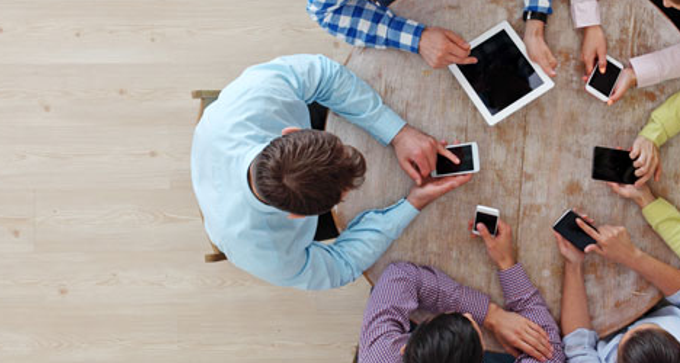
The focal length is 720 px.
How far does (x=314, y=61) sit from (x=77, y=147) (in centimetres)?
127

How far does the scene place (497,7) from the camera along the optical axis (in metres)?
1.93

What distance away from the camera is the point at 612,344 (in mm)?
1973

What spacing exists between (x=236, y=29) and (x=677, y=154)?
5.28 feet

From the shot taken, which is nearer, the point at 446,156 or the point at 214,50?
the point at 446,156

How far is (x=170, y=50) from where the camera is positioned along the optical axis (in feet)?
8.90

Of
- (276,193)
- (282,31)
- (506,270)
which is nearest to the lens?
(276,193)

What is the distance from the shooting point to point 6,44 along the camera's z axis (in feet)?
9.00

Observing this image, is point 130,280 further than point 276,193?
Yes

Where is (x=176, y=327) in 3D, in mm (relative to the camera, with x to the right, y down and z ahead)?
(-617, 551, 2748)

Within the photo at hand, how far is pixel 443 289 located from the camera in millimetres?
1902

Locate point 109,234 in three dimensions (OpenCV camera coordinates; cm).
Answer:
(-87, 20, 274)

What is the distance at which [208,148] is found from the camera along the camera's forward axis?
1.81m

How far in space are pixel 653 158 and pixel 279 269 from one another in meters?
1.02

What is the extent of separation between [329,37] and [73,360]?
156 cm

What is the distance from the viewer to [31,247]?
2.76 m

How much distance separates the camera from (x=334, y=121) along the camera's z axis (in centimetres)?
195

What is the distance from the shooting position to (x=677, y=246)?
1.89 meters

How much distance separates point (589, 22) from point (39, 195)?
2.06 metres

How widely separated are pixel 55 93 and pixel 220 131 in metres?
1.24

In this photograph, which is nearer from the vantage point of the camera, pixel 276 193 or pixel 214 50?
pixel 276 193

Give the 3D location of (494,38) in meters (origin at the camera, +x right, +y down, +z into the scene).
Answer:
(0.42, -0.39, 1.92)

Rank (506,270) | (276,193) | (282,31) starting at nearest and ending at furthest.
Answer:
(276,193)
(506,270)
(282,31)
